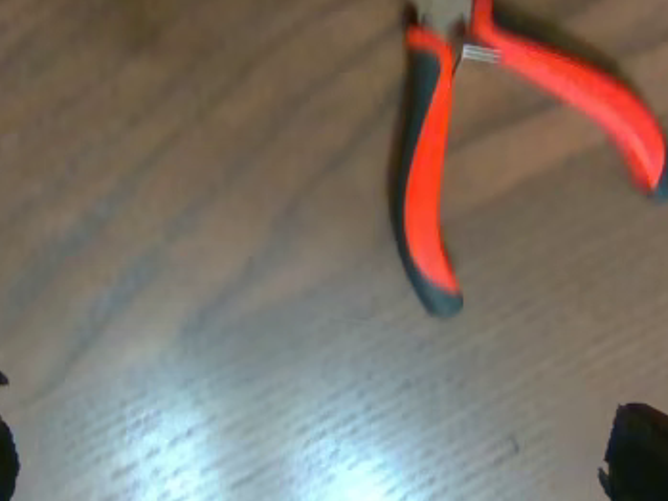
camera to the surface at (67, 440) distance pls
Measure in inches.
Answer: The z-distance from the camera to the surface at (67, 440) is 8 inches.
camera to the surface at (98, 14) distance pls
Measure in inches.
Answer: The z-distance from the camera to the surface at (98, 14) is 6 inches.
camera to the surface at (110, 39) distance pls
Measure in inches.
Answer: The z-distance from the camera to the surface at (110, 39) is 7 inches.
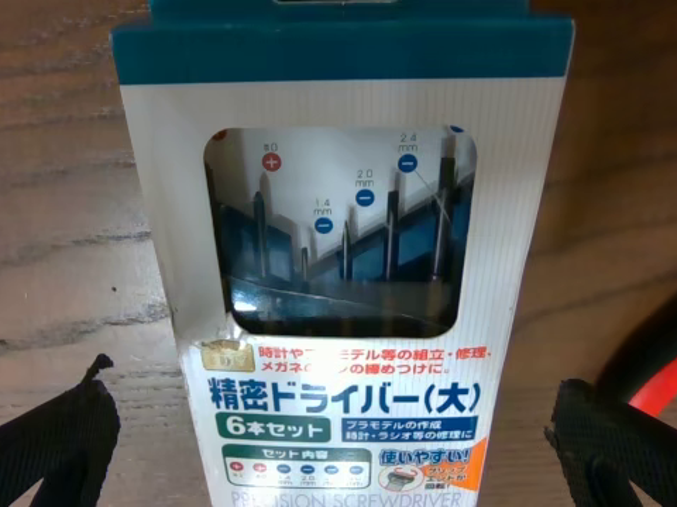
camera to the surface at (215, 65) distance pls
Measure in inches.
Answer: The z-distance from the camera to the surface at (215, 65) is 3 inches.
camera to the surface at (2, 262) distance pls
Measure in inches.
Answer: The z-distance from the camera to the surface at (2, 262) is 5 inches.
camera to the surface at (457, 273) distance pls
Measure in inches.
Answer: The z-distance from the camera to the surface at (457, 273) is 4 inches.
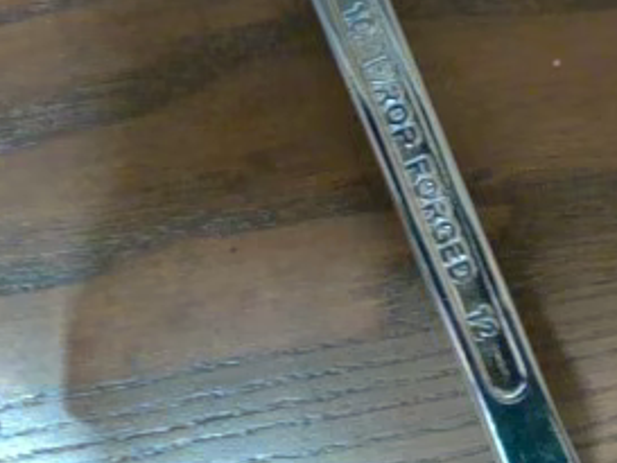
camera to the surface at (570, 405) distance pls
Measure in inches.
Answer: The z-distance from the camera to the surface at (570, 405) is 5 inches.
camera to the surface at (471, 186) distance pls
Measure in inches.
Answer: The z-distance from the camera to the surface at (471, 186) is 4 inches.
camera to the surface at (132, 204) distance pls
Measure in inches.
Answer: The z-distance from the camera to the surface at (132, 204) is 4 inches.
